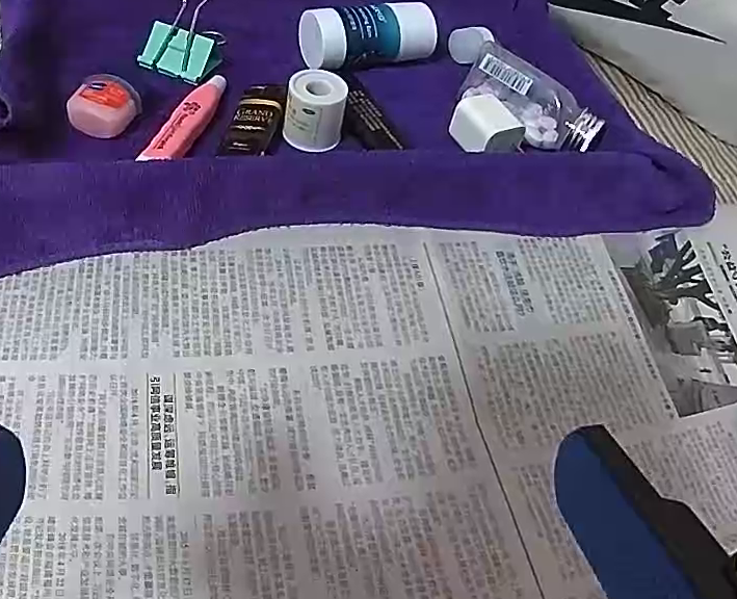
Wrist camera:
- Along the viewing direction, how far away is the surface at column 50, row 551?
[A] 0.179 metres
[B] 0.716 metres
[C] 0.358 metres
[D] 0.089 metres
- A
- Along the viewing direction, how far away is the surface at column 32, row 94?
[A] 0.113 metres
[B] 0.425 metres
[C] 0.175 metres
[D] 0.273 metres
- D
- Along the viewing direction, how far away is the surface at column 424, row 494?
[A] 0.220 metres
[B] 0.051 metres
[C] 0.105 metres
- A
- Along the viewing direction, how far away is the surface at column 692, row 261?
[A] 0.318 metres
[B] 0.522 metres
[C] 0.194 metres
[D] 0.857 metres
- A
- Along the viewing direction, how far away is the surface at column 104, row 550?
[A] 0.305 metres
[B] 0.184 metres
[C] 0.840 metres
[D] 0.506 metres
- B
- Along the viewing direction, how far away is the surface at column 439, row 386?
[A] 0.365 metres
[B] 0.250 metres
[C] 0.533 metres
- B
